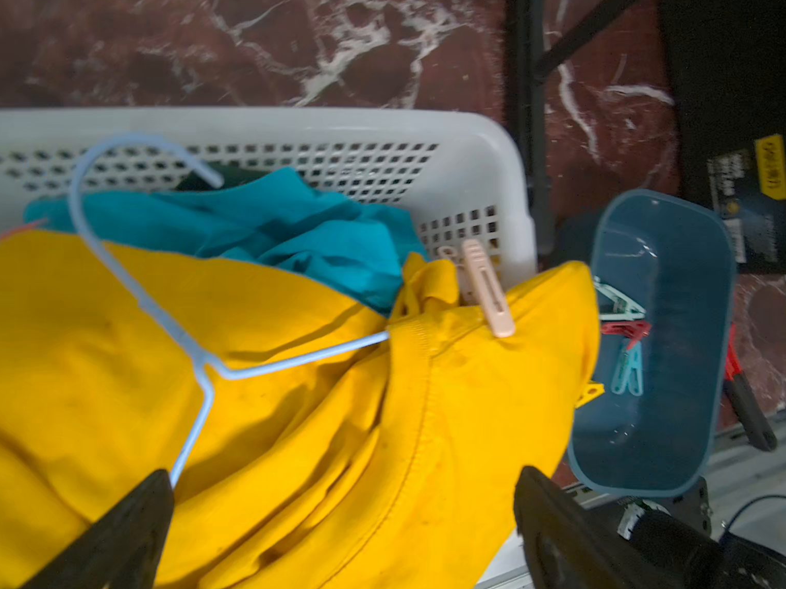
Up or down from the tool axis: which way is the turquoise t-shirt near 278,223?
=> up
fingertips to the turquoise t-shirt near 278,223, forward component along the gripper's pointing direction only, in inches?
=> 5.8 inches
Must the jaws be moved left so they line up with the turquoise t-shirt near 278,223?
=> yes
